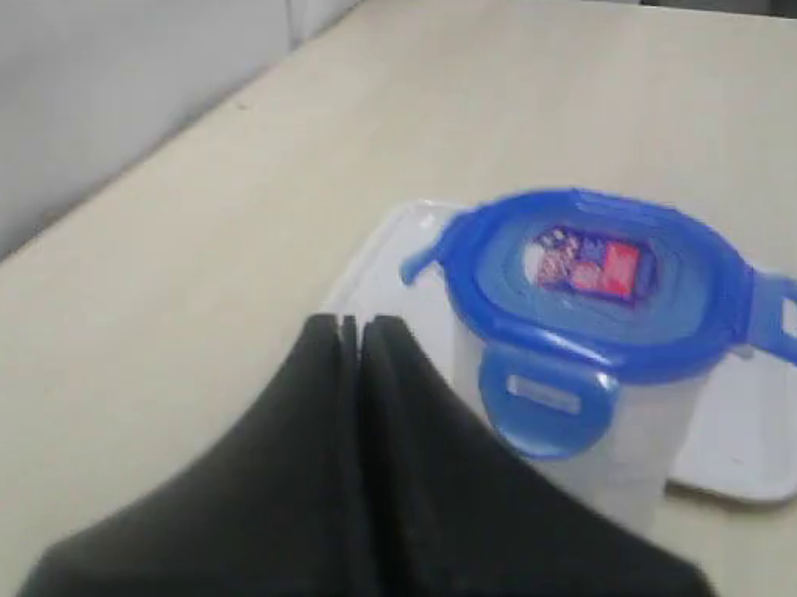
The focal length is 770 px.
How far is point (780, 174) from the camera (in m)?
0.59
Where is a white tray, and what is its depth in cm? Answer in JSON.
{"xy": [746, 447], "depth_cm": 37.3}
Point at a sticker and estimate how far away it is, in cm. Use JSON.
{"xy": [568, 260], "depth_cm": 22.3}
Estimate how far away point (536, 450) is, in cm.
19.3
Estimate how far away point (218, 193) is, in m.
0.59
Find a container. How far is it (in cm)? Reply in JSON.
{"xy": [599, 303], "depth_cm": 20.7}
